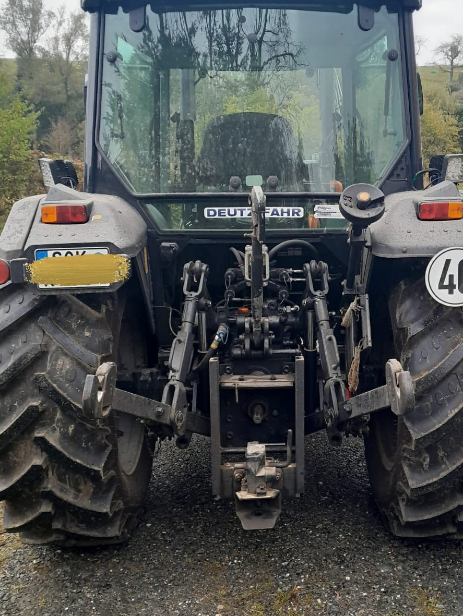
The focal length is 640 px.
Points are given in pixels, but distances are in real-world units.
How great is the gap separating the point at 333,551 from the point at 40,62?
40.3m

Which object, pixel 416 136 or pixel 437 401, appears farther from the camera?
pixel 416 136

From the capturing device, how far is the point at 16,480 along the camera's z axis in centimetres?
255

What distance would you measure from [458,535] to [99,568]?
5.11 feet

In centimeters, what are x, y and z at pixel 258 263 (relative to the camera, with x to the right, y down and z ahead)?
(11, -19, 267)

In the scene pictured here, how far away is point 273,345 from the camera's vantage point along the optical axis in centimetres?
307

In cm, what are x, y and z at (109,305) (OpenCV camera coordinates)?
(-51, -1, 269)

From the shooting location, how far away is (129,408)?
2452 mm

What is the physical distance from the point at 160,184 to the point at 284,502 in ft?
5.72

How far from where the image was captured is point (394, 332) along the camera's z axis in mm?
2707

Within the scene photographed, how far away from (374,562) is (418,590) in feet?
0.78

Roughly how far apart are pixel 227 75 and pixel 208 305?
1135 mm

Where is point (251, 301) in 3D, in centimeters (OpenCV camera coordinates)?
(9, -3, 289)

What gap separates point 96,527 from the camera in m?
2.72

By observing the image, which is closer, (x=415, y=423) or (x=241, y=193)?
(x=415, y=423)

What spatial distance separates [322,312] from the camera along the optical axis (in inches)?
112

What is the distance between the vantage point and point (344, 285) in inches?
123

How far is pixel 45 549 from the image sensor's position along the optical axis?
2.99 metres

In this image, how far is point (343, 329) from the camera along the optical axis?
10.7 ft

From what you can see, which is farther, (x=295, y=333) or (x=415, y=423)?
(x=295, y=333)

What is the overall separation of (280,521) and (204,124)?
201cm
